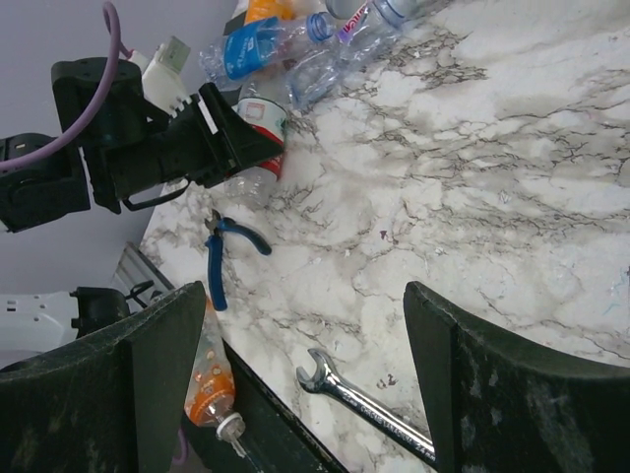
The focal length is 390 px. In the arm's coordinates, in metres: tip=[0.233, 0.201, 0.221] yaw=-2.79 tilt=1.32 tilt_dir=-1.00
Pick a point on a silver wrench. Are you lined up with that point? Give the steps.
Silver wrench: at (327, 381)
Spot straight below the gripper: (486, 337)
Gap right in the image ≈ -0.155 m
Gap up in the image ≈ -0.028 m
Image right, in the arm's axes = (cos(yaw), sin(yaw)) = (cos(-2.79), sin(-2.79)) = (-0.939, -0.344)
Image up, in the arm's axes = (-sin(yaw), cos(yaw)) = (0.344, -0.939)
Move = gap right × image right + gap up × image up = -0.155 × (-0.939, -0.344) + (-0.028) × (0.344, -0.939) = (0.136, 0.080) m
New position = tip + move = (0.233, 0.201) + (0.136, 0.080) = (0.369, 0.281) m
Distance to move = √(0.136² + 0.080²) = 0.158 m
Lined up (within 0.02 m)? 0.158 ≥ 0.02, so no
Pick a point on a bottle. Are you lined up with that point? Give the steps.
Bottle: at (268, 41)
Spot straight below the gripper: (486, 337)
Gap right in the image ≈ -0.181 m
Gap up in the image ≈ 0.373 m
Image right, in the arm's axes = (cos(yaw), sin(yaw)) = (cos(-2.79), sin(-2.79)) = (-0.939, -0.344)
Image up, in the arm's axes = (-sin(yaw), cos(yaw)) = (0.344, -0.939)
Move = gap right × image right + gap up × image up = -0.181 × (-0.939, -0.344) + 0.373 × (0.344, -0.939) = (0.298, -0.288) m
New position = tip + move = (0.233, 0.201) + (0.298, -0.288) = (0.531, -0.087) m
Distance to move = √(0.298² + (-0.288)²) = 0.414 m
Lined up (within 0.02 m)? 0.414 ≥ 0.02, so no
